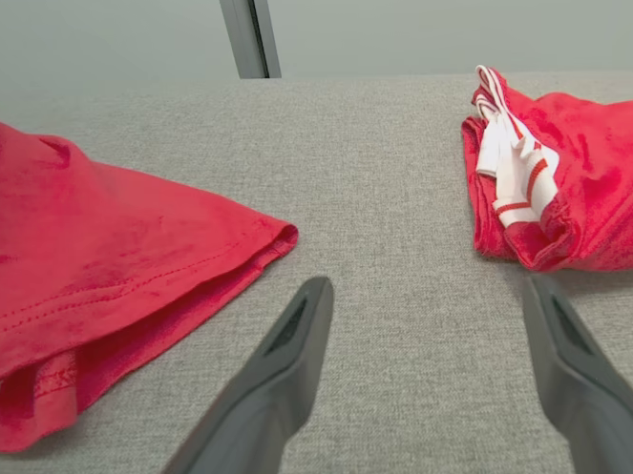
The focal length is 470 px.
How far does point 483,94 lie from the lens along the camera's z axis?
276 millimetres

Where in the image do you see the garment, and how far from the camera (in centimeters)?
[30, 258], 18.7 centimeters

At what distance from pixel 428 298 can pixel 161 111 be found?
269 millimetres

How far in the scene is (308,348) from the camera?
0.285 ft

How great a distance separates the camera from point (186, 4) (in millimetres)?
725

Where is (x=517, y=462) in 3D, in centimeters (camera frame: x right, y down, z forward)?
(6.1, 6.9, 13.3)

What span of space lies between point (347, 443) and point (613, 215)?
0.130 m

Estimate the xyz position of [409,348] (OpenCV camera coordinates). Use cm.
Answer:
(3.4, 4.1, 17.1)

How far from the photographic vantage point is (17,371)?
0.170 meters

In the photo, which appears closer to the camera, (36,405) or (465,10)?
(36,405)

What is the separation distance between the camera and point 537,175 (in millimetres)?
163

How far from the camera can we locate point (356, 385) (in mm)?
163

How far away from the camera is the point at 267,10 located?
713 millimetres

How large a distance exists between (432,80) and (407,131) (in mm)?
120

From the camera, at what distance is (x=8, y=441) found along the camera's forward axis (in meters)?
0.161

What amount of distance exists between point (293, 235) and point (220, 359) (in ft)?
0.226

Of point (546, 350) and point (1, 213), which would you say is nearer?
point (546, 350)

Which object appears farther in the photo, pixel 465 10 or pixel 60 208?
pixel 465 10
